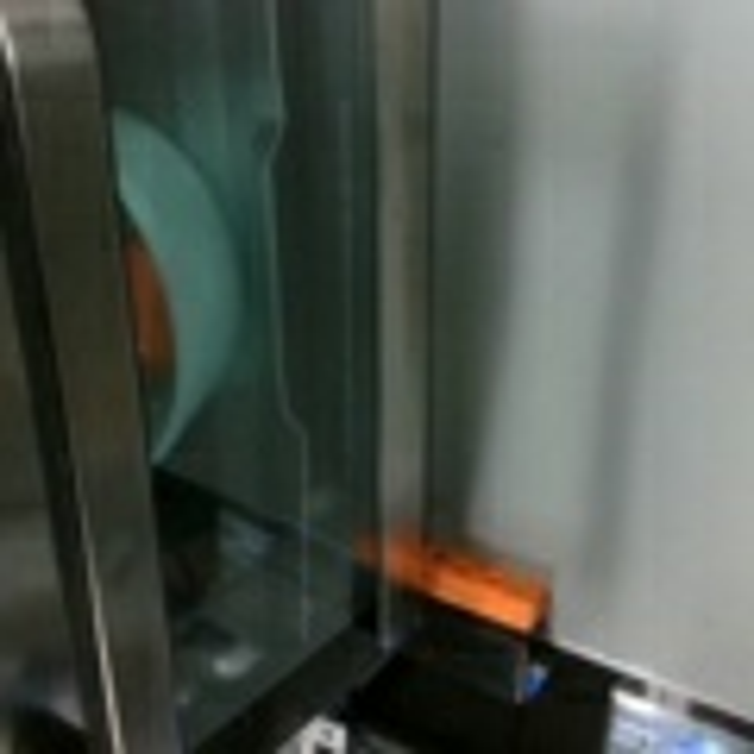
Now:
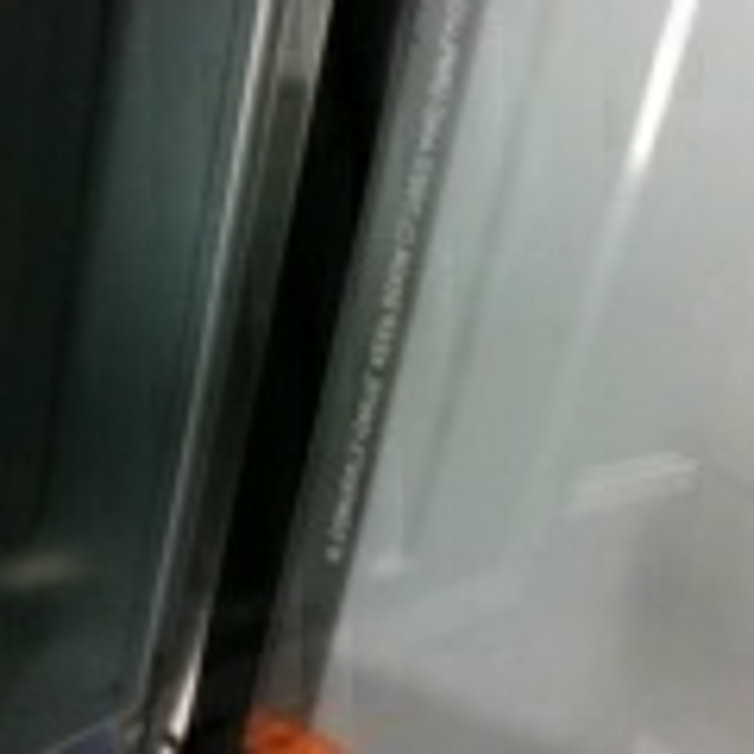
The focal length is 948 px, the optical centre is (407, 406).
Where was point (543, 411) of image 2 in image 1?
[620, 357]
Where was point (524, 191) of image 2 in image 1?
[583, 226]
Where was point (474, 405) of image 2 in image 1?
[575, 360]
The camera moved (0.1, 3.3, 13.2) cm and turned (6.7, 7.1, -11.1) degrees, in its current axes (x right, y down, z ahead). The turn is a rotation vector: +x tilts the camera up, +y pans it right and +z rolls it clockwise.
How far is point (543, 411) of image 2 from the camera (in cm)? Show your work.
In image 1: (620, 357)
Lens distortion: small
Corrected for the turn = (620, 357) rotated by (-6.7, -7.1, 11.1) degrees = (495, 497)
Shift in y = 497 - 411 = 86 px
Pixels from centre = 497 - 406 = 91 px
Depth = (focal length * move down - pixels from centre * move ahead) / shift = (948 * 3.3 - 91 * 13.2) / 86 = (3128.4 - 1201.2) / 86 = 1927.2 / 86 = 22.4 cm
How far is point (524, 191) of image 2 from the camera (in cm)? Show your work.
In image 1: (583, 226)
Lens distortion: small
Corrected for the turn = (583, 226) rotated by (-6.7, -7.1, 11.1) degrees = (482, 365)
Shift in y = 365 - 191 = 174 px
Pixels from centre = 365 - 406 = -41 px
Depth = (focal length * move down - pixels from centre * move ahead) / shift = (948 * 3.3 - (-41) * 13.2) / 174 = (3128.4 - (-541.2)) / 174 = 3669.6 / 174 = 21.1 cm
